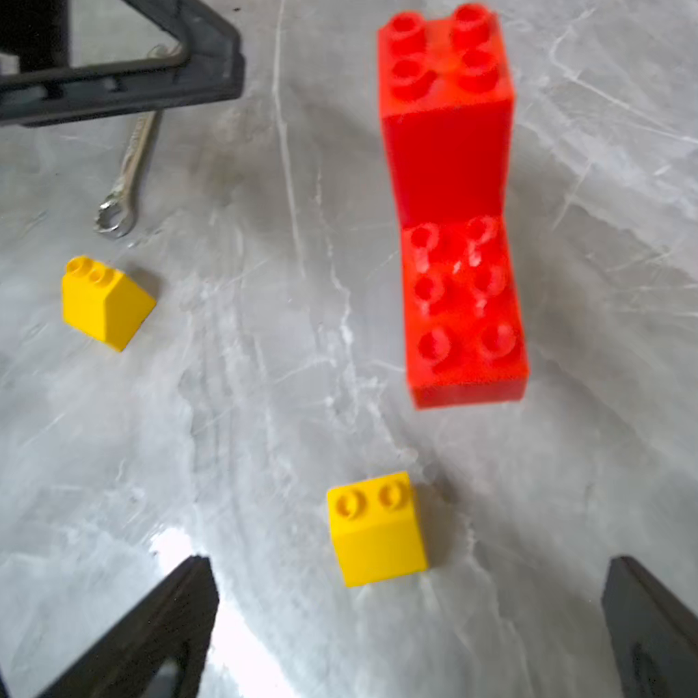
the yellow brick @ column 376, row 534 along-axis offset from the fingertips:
0.06 m.
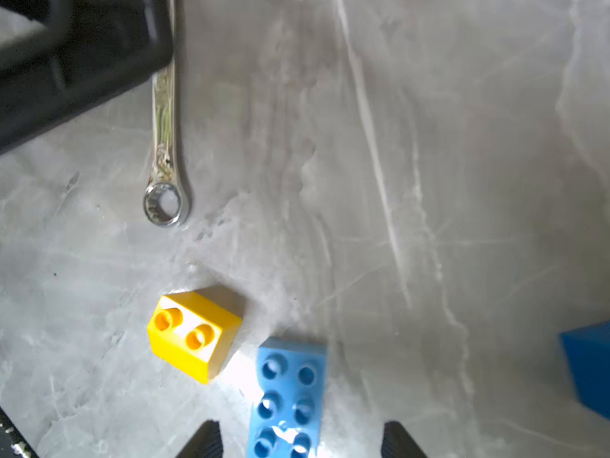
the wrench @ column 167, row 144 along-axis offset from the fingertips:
0.11 m.
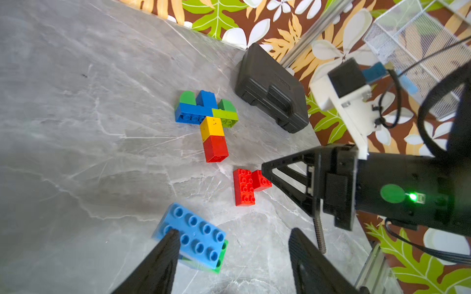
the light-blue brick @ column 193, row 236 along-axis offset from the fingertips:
0.04 m.
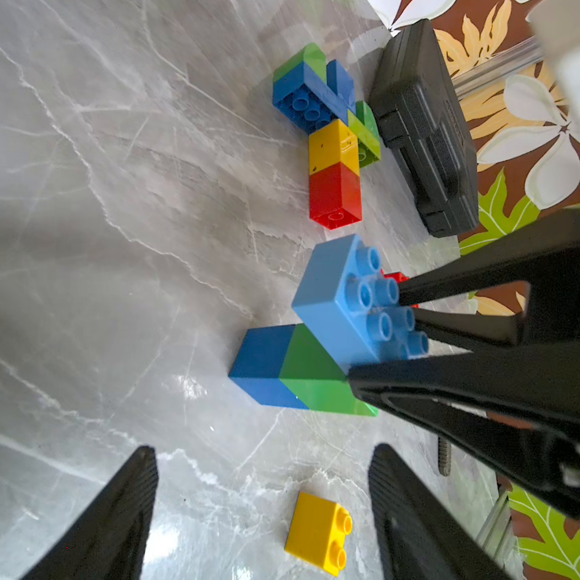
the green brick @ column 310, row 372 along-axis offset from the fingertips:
0.06 m.
